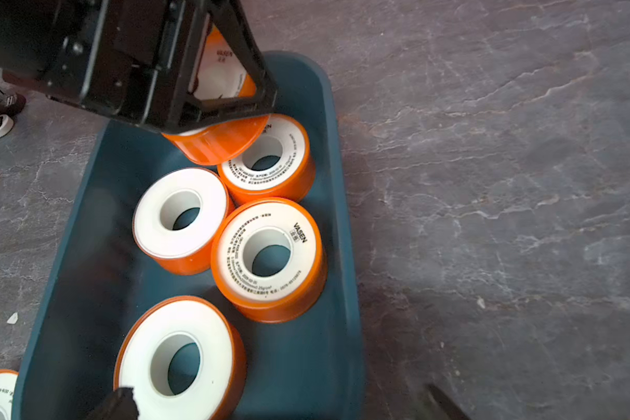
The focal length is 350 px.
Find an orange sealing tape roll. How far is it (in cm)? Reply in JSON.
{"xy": [272, 291], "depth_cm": 20.2}
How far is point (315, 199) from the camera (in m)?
0.253
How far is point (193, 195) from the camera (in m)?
0.252
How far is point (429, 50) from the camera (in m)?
0.306
